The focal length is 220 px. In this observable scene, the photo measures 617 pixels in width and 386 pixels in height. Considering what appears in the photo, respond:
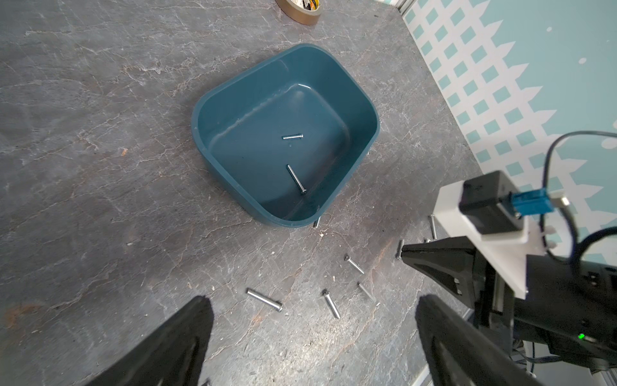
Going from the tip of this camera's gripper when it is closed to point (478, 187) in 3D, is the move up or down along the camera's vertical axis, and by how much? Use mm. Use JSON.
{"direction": "up", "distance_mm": 50}

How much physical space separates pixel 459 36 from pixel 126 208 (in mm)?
824

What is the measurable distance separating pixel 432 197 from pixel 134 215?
0.470 metres

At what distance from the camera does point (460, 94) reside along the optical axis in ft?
2.068

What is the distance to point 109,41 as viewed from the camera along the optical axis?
9.72 inches

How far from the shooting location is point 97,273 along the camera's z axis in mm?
183

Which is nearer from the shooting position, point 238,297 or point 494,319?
point 494,319

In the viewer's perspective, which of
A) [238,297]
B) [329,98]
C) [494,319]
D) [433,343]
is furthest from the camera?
[329,98]

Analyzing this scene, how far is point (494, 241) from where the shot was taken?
15.5 cm

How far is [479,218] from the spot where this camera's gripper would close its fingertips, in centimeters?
13.8

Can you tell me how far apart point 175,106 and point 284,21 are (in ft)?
0.873

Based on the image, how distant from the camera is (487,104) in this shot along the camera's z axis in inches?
23.02

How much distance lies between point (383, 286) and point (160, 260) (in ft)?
0.916

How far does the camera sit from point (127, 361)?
61mm

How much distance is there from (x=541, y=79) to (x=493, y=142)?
15.5 cm

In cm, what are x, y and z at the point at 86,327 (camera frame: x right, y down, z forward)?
(-17.9, 10.5, 17.1)

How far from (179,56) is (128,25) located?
0.061 meters

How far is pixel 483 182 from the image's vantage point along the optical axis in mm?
157

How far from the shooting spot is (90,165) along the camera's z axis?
0.204m

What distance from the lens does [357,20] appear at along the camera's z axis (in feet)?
1.704

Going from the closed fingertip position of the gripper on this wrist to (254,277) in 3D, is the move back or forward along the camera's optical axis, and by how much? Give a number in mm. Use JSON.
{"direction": "forward", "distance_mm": 142}

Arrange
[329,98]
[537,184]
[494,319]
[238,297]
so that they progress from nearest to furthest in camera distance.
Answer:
[494,319]
[238,297]
[329,98]
[537,184]

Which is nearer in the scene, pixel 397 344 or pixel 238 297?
pixel 238 297

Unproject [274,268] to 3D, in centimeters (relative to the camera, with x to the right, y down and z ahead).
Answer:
(-4.2, 8.8, 25.0)

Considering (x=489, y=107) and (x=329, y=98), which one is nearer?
(x=329, y=98)

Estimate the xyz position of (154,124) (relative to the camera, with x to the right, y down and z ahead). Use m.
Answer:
(-0.176, -0.065, 0.240)

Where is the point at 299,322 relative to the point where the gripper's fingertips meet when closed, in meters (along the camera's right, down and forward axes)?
(-0.013, 0.092, 0.148)
